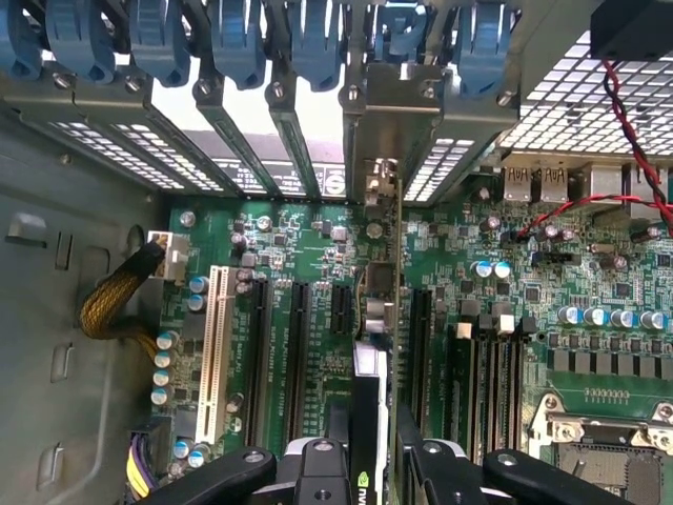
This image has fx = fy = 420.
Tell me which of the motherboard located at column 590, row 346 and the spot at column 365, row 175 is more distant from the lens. the motherboard located at column 590, row 346
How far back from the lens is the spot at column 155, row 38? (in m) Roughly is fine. about 0.10 m
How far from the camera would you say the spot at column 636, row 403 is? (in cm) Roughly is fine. about 21 cm
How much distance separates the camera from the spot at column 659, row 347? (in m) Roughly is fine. about 0.21 m
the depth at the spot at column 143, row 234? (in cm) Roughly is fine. about 21 cm
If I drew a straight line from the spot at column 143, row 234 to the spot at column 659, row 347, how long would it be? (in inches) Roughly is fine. about 11 in
